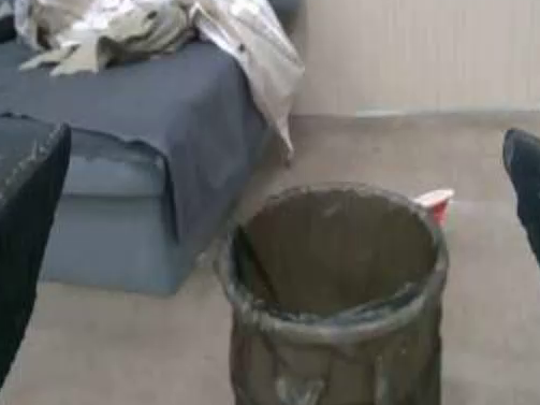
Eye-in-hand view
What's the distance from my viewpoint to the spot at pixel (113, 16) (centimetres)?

127.0

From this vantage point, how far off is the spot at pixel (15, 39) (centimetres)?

157.7

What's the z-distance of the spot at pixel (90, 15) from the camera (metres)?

1.334

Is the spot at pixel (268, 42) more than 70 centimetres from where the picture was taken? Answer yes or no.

Yes

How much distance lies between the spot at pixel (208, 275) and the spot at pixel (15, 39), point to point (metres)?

0.983

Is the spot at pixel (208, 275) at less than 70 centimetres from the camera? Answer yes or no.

No

